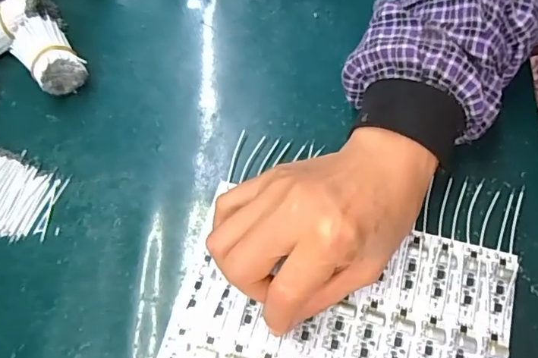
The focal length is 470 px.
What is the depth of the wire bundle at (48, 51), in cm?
33.7
